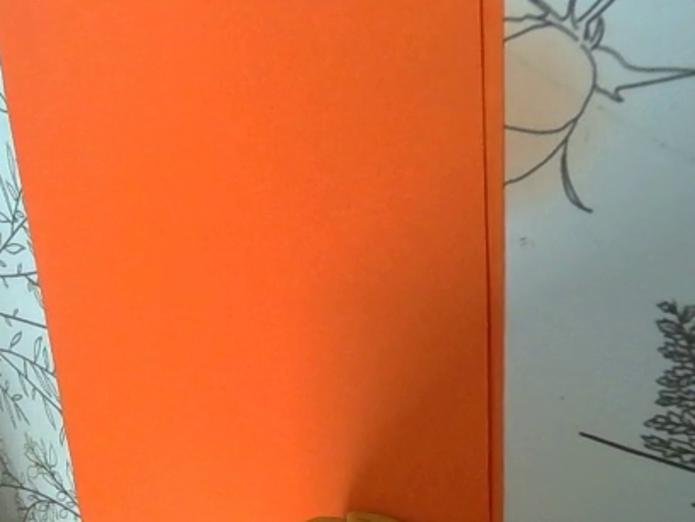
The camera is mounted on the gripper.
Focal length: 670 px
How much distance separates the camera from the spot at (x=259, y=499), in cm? The spot at (x=259, y=499) lies at roughly 10.1cm from the camera.
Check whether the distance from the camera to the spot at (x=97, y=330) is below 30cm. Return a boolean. true
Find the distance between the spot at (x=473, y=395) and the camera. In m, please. The camera sees the spot at (x=473, y=395) at a depth of 0.074m.
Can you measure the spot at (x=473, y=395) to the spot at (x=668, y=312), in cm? The vector from the spot at (x=473, y=395) to the spot at (x=668, y=312) has a length of 2.3cm.
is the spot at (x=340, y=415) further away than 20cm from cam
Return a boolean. false
